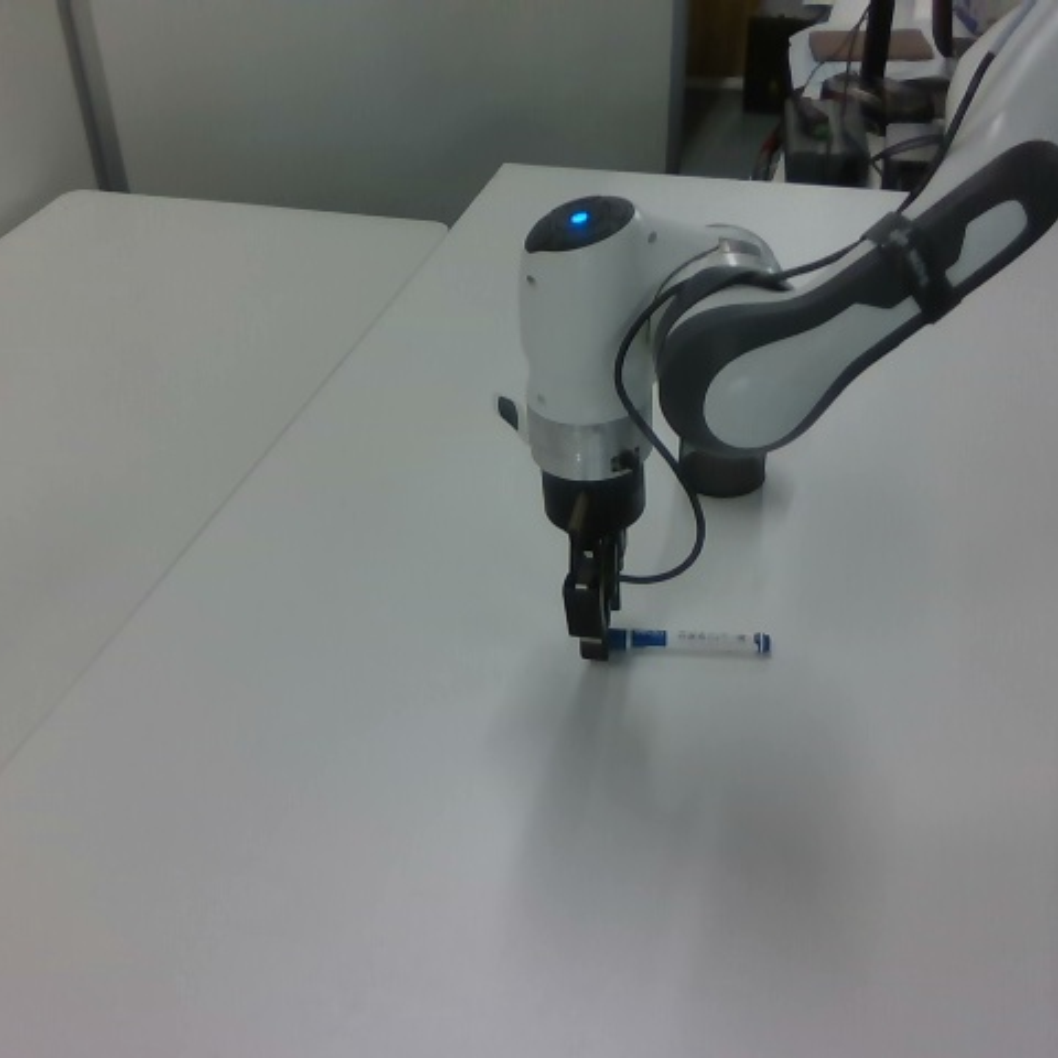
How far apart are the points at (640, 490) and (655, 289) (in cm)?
15.9
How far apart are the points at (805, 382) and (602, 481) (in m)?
0.194
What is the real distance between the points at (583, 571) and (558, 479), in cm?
7.1
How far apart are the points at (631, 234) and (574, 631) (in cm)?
30.4
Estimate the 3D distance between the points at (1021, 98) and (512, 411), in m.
0.382
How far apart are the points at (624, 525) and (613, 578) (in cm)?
5.2
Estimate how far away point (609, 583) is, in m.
0.999
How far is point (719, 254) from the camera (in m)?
0.854
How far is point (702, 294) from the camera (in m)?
0.825
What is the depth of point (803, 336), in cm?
77.7
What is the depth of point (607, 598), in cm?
100.3
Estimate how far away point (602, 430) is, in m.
0.900
